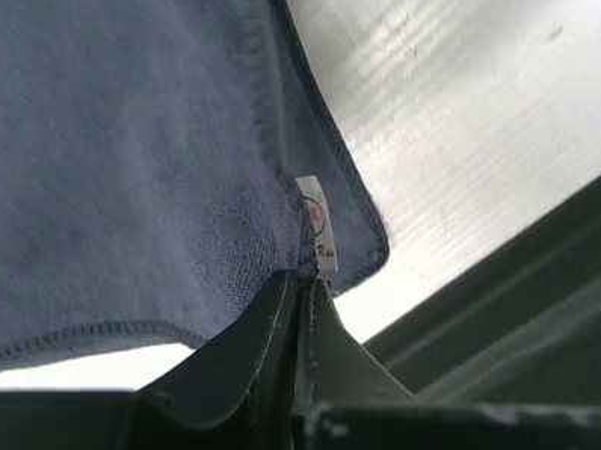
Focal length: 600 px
Question: Where along the depth axis is point [221, 129], counting from the camera in cm?
Answer: 20.2 cm.

Question: Ranking point [508, 3] and point [408, 177] by distance from the camera, which comes out farther?
Answer: Point [408, 177].

Question: how far away is point [388, 369] from the camera in this shot
Report lengths in cm.
Answer: 26.4 cm.

